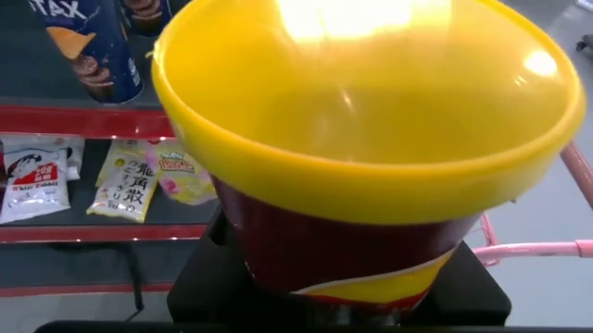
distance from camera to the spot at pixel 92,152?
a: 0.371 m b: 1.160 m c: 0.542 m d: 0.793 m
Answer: d: 0.793 m
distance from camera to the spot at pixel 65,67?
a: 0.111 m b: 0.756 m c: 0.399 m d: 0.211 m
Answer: c: 0.399 m
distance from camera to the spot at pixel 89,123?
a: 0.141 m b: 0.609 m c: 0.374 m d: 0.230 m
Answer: c: 0.374 m
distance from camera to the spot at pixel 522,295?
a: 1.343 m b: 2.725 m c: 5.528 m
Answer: a: 1.343 m
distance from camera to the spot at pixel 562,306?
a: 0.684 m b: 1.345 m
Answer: b: 1.345 m
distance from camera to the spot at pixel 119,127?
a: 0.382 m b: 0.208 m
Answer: a: 0.382 m
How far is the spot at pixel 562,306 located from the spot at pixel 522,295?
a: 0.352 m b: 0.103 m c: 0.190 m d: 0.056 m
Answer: c: 0.190 m
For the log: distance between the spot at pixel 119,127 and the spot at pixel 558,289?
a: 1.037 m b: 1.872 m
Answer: b: 1.872 m
